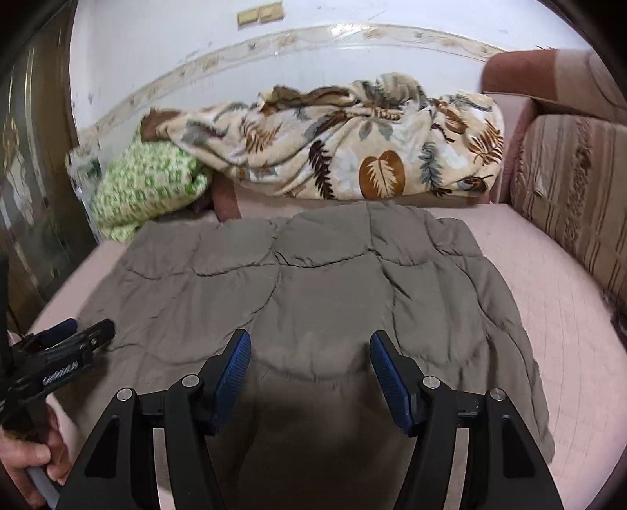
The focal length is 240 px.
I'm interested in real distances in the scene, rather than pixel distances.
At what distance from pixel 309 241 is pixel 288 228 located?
0.112 feet

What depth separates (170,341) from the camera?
0.15 meters

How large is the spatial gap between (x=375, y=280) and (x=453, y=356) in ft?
0.27

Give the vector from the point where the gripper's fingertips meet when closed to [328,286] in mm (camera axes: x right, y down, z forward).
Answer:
(14, -24, 51)

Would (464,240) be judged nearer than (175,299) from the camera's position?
No

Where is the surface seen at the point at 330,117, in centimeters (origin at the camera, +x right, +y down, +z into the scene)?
(5.5, -38.4, 51.6)

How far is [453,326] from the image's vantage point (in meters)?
0.15

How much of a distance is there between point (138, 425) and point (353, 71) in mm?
939

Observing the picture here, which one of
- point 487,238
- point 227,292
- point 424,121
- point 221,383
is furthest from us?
point 424,121

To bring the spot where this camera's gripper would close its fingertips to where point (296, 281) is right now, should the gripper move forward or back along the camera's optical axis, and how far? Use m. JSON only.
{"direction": "forward", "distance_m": 0.059}

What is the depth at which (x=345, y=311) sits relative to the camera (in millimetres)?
163

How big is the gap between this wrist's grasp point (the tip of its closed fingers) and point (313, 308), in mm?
39

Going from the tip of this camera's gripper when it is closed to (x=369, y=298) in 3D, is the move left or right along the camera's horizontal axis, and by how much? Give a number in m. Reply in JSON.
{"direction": "right", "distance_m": 0.043}

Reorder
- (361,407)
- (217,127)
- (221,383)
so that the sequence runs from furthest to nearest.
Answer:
1. (217,127)
2. (361,407)
3. (221,383)

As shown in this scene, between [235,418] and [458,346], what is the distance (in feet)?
0.50

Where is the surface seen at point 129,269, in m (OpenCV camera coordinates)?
(-0.215, -0.002, 0.231)

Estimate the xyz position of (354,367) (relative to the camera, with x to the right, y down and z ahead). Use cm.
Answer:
(2.7, 5.7, 13.5)

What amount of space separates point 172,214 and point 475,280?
0.77 metres

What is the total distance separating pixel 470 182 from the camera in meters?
0.45

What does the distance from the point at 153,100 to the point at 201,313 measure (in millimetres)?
1064

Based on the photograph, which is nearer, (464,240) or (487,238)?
(464,240)

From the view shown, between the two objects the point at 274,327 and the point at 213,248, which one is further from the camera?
the point at 213,248

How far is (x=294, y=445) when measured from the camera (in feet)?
0.34

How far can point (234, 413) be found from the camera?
11.6 centimetres

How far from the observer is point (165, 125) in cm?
50.9

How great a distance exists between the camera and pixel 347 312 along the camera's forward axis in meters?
0.16

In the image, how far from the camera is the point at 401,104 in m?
0.56
